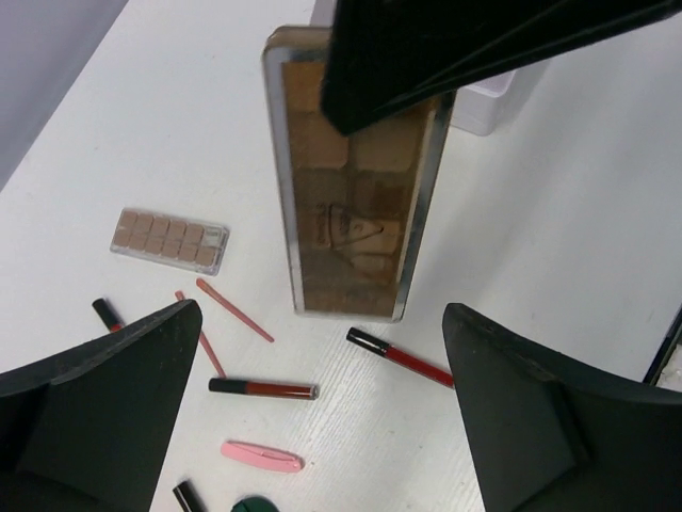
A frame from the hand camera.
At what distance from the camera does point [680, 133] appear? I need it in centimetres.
36.0

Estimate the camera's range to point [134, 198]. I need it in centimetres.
46.6

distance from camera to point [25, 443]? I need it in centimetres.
6.7

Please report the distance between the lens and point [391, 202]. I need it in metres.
0.136

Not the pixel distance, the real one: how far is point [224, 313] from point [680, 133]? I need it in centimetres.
44.7

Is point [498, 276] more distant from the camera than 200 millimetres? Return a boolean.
True

